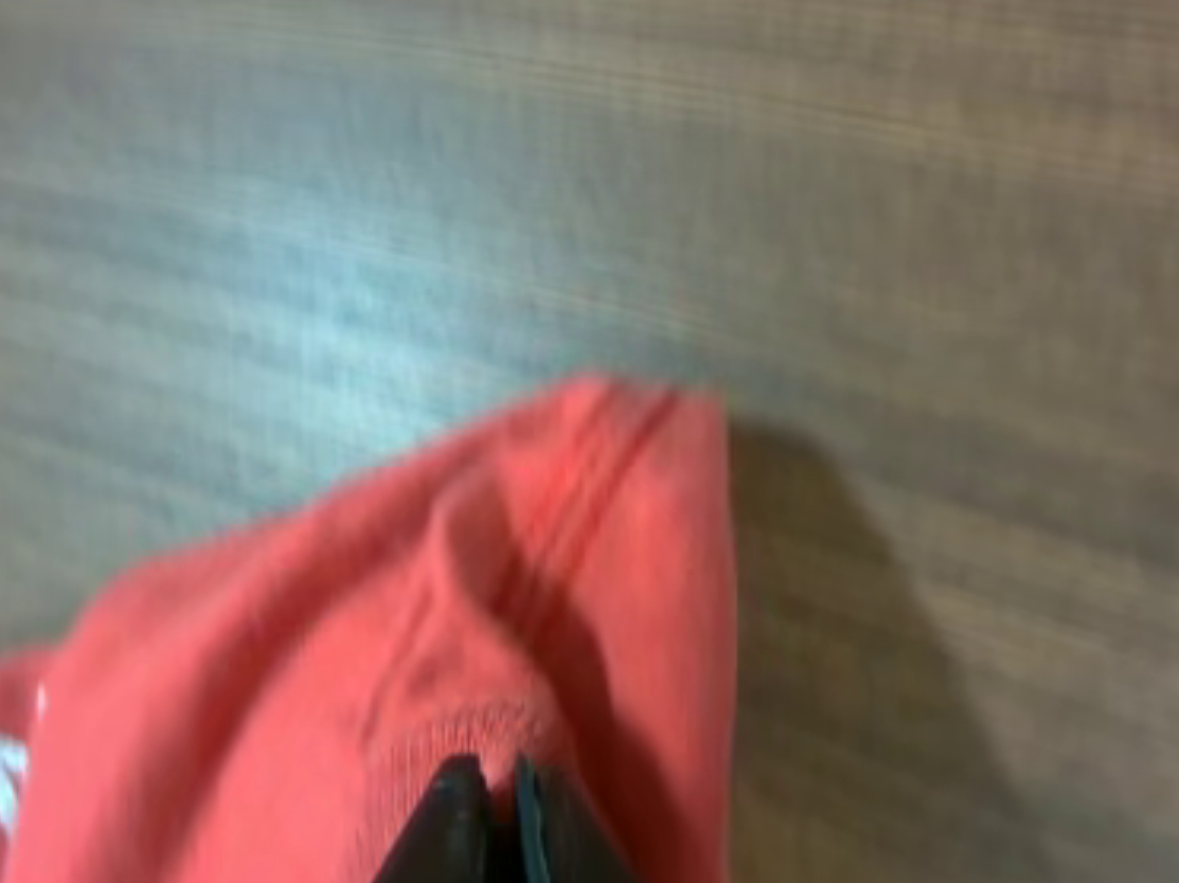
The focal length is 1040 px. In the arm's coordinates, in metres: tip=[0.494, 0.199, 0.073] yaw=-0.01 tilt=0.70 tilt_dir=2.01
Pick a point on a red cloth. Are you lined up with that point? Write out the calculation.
Red cloth: pixel (220, 725)
Where the gripper would land, going straight down: (697, 724)
Offset right in the image ~ -0.070 m
Offset up in the image ~ 0.000 m
Image right, in the arm's axes = (cos(yaw), sin(yaw)) = (cos(-0.01), sin(-0.01)) = (1.000, -0.010)
Image up, in the arm's axes = (-sin(yaw), cos(yaw)) = (0.010, 1.000)
Move = offset right * image right + offset up * image up = -0.070 * (1.000, -0.010) + 0.000 * (0.010, 1.000) = (-0.070, 0.001) m
Goal = tip + move = (0.494, 0.199) + (-0.070, 0.001) = (0.424, 0.200) m
Distance to move = sqrt((-0.070)**2 + 0.001**2) = 0.070 m
Lined up (within 0.02 m)? 0.070 >= 0.02, so no
